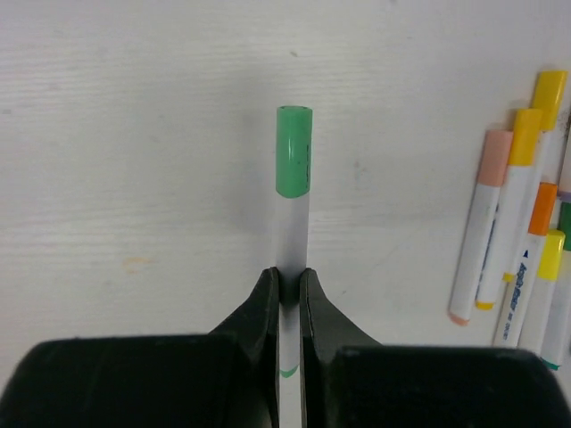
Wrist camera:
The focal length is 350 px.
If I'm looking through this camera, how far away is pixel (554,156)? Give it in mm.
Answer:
200
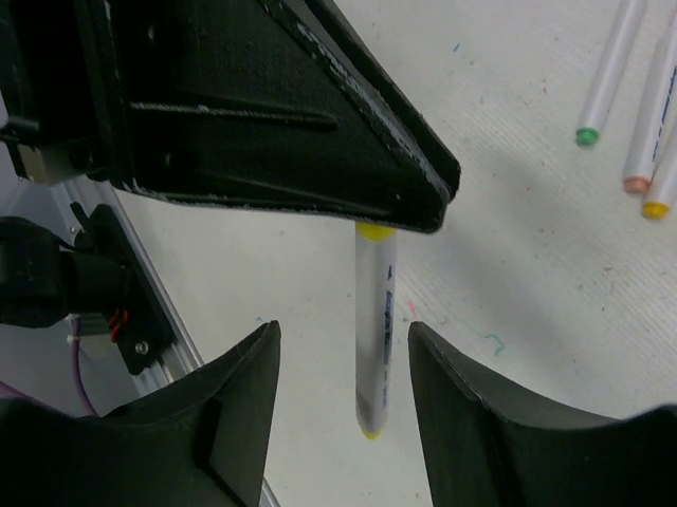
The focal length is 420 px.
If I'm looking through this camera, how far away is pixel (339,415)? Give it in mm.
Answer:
325
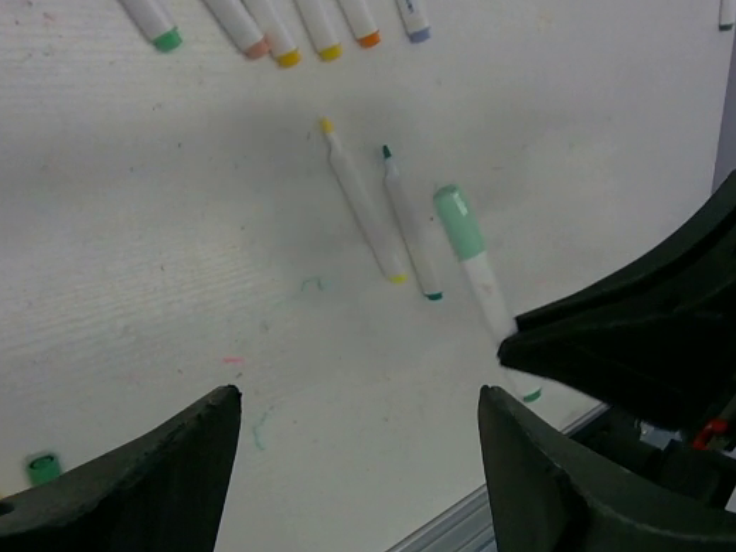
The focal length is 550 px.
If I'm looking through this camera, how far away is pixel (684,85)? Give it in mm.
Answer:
546
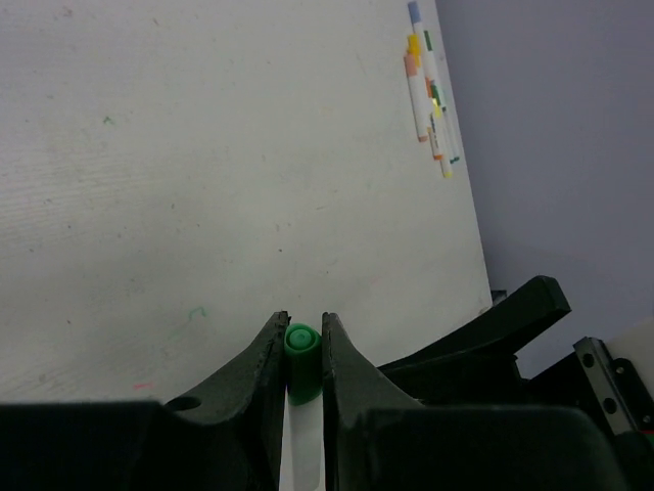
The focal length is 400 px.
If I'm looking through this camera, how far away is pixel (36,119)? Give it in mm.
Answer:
232
